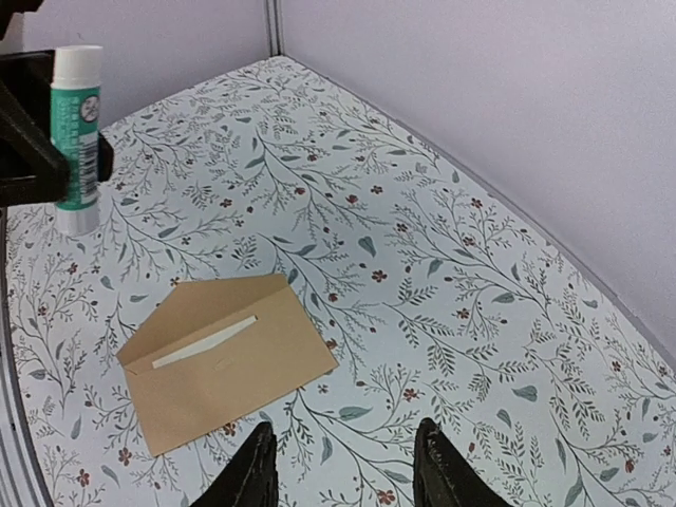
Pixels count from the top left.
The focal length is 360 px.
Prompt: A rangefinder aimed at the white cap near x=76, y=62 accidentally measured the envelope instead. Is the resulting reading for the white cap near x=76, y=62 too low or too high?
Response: too high

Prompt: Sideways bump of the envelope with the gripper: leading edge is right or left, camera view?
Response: left

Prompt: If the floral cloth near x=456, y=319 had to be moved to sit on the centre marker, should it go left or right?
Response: left

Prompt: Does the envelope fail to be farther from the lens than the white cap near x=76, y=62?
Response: no

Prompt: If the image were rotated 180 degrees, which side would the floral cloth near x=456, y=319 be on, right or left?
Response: left

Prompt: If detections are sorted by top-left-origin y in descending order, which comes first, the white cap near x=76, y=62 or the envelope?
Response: the envelope

